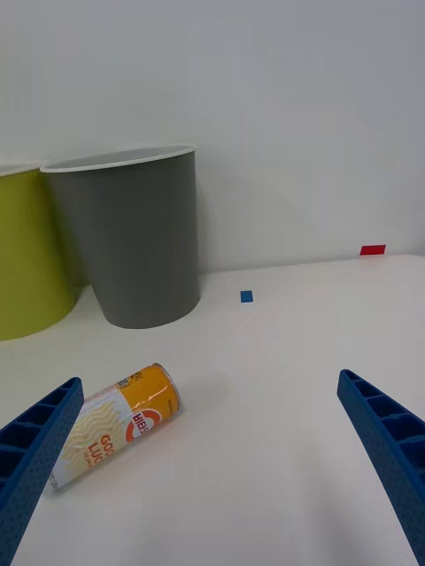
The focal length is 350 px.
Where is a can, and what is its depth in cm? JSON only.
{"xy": [115, 424], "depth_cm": 29.7}
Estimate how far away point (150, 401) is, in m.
0.316
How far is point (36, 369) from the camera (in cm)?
44.3
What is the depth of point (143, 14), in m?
0.474
